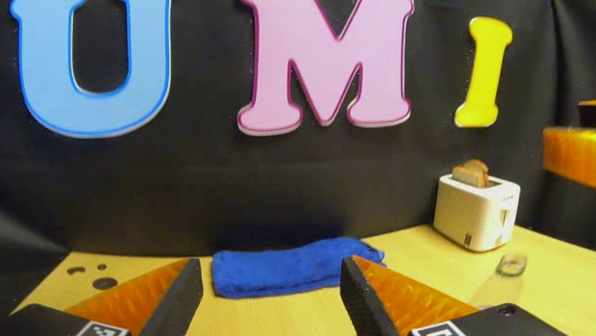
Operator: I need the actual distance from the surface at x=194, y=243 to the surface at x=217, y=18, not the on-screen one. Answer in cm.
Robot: 50.3 centimetres
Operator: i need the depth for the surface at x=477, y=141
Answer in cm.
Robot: 64.0 centimetres
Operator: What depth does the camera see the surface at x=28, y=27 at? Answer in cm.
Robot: 29.4 centimetres
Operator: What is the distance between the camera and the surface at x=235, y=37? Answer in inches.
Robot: 17.3 inches
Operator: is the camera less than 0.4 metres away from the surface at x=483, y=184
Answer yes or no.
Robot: no
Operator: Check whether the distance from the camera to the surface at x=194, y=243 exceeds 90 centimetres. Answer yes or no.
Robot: no
